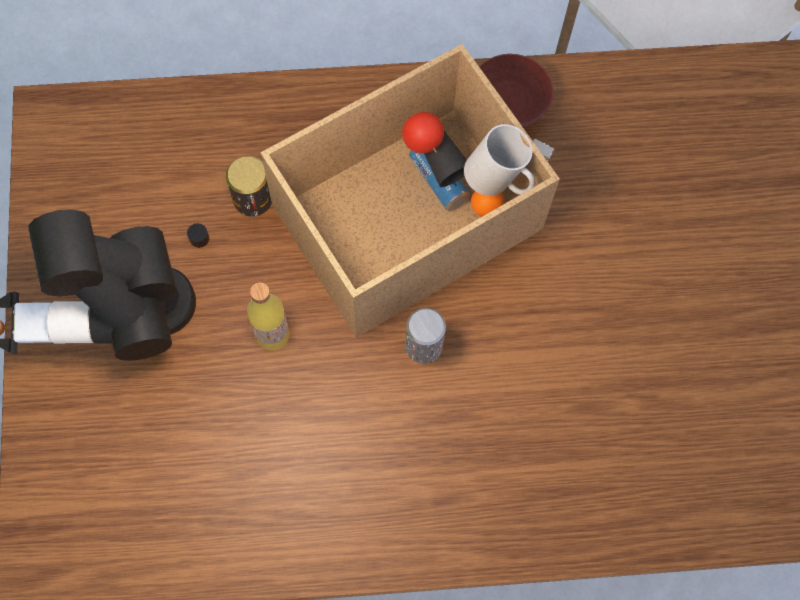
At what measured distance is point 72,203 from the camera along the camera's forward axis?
2.154 m

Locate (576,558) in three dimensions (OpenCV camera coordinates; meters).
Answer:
(0.296, 0.433, 1.959)

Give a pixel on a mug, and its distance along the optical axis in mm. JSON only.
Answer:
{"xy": [506, 155], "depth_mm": 2038}

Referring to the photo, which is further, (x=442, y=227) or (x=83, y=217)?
(x=442, y=227)

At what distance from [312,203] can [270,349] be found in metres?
0.290

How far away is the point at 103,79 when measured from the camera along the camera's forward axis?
10.728 feet

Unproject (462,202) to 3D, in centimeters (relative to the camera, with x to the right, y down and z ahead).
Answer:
(11.4, -17.8, 214.0)

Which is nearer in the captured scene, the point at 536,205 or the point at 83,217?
the point at 83,217

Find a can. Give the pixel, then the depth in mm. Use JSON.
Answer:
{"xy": [425, 335], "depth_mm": 1954}

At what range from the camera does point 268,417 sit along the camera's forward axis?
2.030 meters

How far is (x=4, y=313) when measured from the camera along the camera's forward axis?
3044 mm

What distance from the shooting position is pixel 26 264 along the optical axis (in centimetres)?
211.4

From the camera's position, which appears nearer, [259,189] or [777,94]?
[259,189]

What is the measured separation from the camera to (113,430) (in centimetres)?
201.8

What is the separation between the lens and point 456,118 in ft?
7.279

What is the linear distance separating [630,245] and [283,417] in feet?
2.308

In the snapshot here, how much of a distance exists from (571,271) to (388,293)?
0.373 meters

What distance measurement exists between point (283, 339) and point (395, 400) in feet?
0.730

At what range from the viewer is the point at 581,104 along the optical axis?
2.235 m
